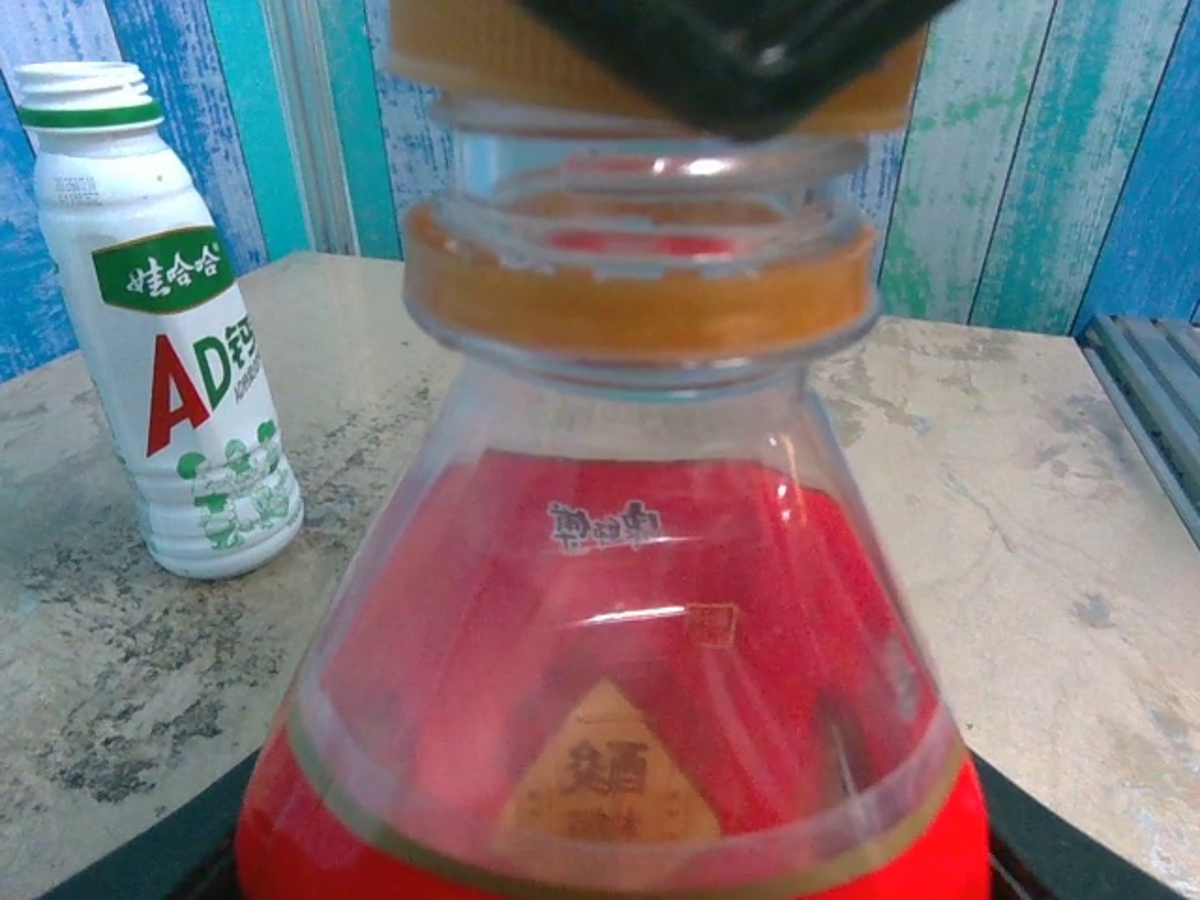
length of the white bottle near (x=139, y=254) (millimetres): 198
